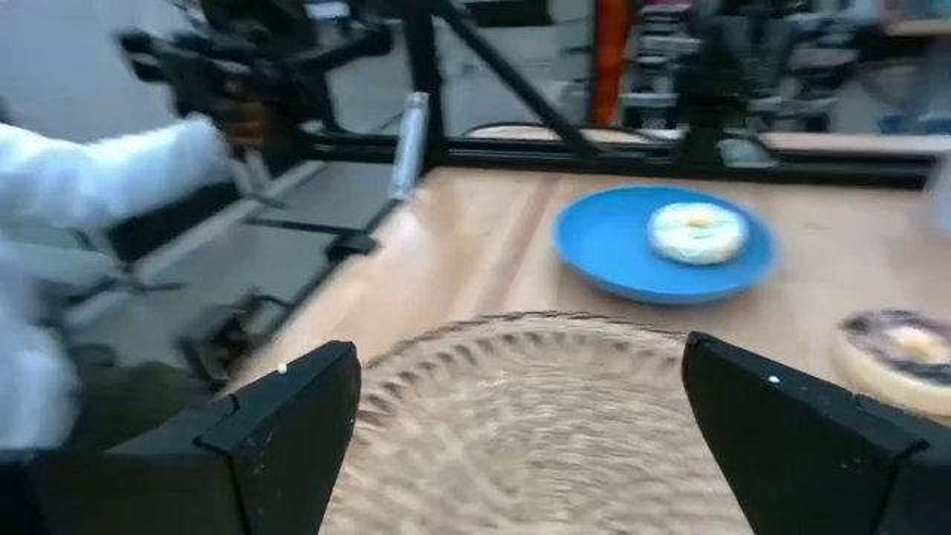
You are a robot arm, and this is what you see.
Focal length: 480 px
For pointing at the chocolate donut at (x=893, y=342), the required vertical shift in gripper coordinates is down.
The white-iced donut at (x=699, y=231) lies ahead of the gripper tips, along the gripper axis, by 12.6 inches.
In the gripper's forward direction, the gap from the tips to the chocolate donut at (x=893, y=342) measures 7.1 inches.
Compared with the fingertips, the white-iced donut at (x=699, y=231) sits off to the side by 7.4 inches to the right.
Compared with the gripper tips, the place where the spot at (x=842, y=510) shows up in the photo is lower.
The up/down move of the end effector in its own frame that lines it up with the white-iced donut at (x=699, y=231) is 2.5 inches down.
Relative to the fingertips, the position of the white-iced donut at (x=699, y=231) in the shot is higher.
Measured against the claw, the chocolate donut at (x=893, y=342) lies right.
